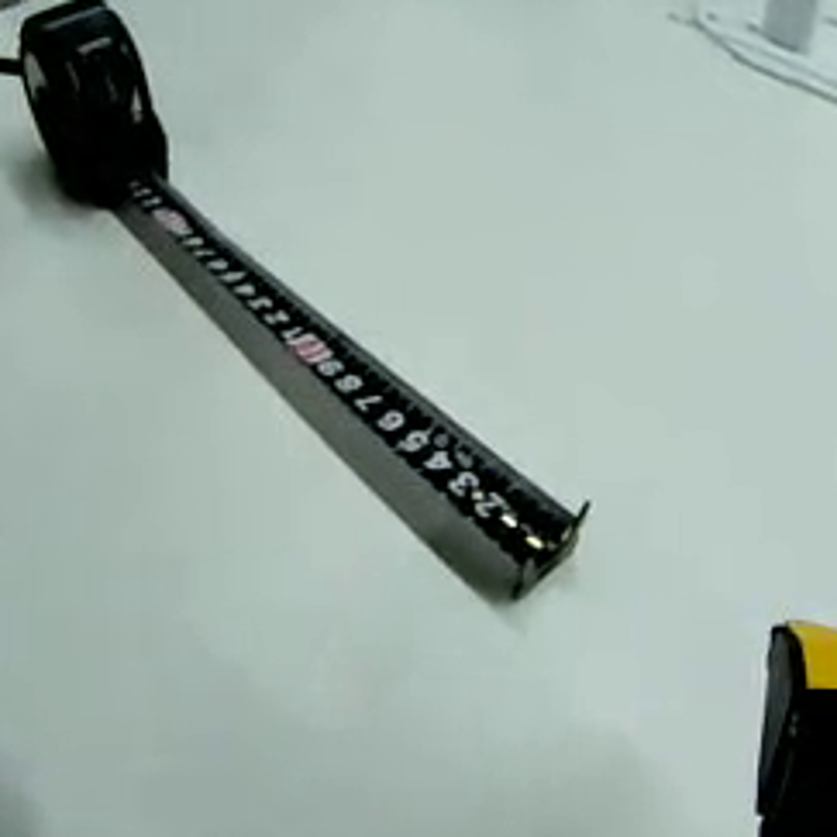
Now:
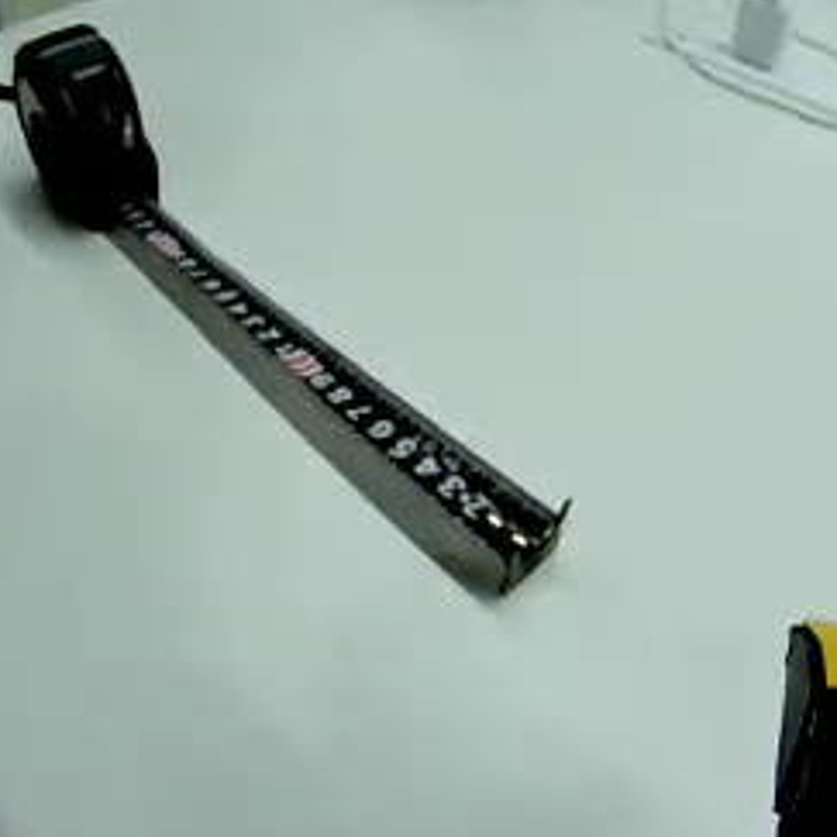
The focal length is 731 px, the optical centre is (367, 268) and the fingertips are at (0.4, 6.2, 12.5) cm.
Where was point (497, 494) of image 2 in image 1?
[511, 493]
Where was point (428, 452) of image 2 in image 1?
[440, 446]
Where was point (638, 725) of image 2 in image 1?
[647, 732]
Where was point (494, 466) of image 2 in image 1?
[508, 464]
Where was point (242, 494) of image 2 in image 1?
[249, 484]
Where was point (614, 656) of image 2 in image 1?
[626, 661]
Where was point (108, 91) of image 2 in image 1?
[114, 64]
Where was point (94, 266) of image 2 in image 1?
[101, 245]
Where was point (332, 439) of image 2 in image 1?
[341, 430]
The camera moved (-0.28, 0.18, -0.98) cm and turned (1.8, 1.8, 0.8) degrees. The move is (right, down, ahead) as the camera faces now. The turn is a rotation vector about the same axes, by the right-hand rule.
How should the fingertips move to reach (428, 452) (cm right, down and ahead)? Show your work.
In image 1: (440, 446)
Lens distortion: too large to triangulate
Estimated depth ≈ 20.4 cm
Right of the camera ≈ 1.8 cm
Down from the camera ≈ 5.3 cm
From the fingertips = (right, down, depth) - fingertips = (1.8, 5.3, 20.4) - (0.4, 6.2, 12.5) = (1.4, -0.9, 7.9) cm
Would the fingertips close on that exact spot? no
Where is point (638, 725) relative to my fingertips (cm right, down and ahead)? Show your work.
In image 1: (647, 732)
Lens distortion: too large to triangulate
Estimated depth ≈ 14.6 cm
Right of the camera ≈ 6.7 cm
Down from the camera ≈ 11.3 cm
From the fingertips = (right, down, depth) - fingertips = (6.7, 11.3, 14.6) - (0.4, 6.2, 12.5) = (6.3, 5.1, 2.1) cm
Would the fingertips close on that exact spot? no
